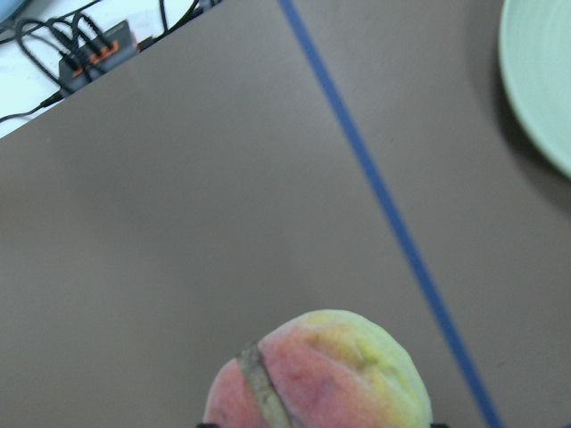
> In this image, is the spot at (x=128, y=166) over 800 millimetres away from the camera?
no
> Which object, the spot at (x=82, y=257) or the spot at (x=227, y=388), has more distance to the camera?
the spot at (x=82, y=257)
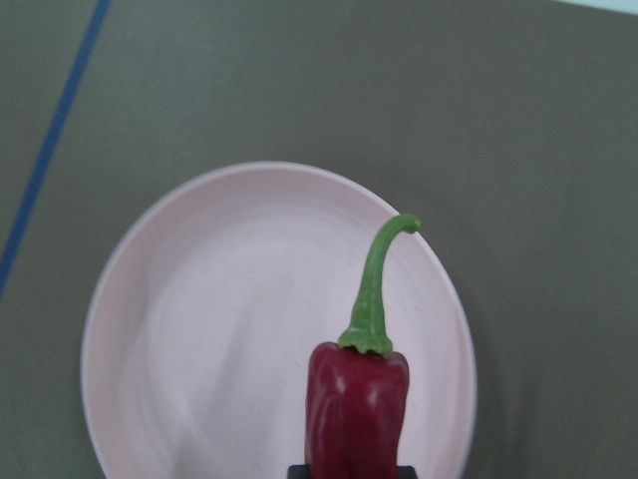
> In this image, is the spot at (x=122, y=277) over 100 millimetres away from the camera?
yes
